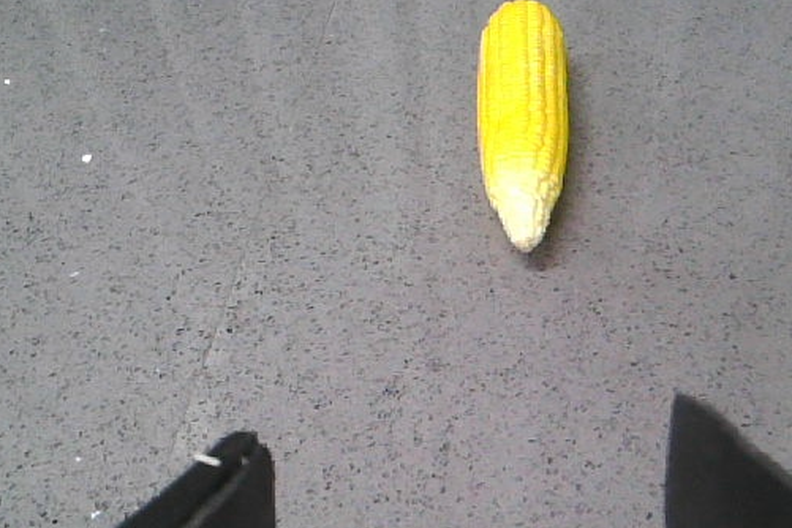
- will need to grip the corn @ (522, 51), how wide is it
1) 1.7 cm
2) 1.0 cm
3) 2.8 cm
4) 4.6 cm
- 4)
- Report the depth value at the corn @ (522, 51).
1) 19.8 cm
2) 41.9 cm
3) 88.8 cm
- 2)
